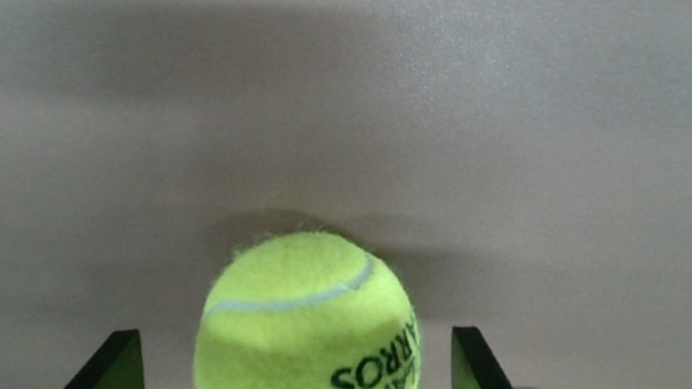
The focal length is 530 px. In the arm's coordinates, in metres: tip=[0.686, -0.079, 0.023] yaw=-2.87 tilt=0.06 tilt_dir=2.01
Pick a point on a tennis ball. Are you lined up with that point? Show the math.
Tennis ball: at (308, 341)
Where the gripper would land: (296, 338)
Offset right in the picture ≈ 0.005 m
Offset up in the picture ≈ 0.014 m
Picture right, in the arm's axes = (cos(yaw), sin(yaw)) = (cos(-2.87), sin(-2.87)) = (-0.963, -0.268)
Picture up, in the arm's axes = (-sin(yaw), cos(yaw)) = (0.268, -0.963)
Move = offset right × picture right + offset up × picture up = 0.005 × (-0.963, -0.268) + 0.014 × (0.268, -0.963) = (-0.001, -0.015) m
Goal = tip + move = (0.686, -0.079) + (-0.001, -0.015) = (0.685, -0.094) m
Distance to move = √((-0.001)² + (-0.015)²) = 0.015 m
Lined up (within 0.02 m)? 0.015 < 0.02, so yes
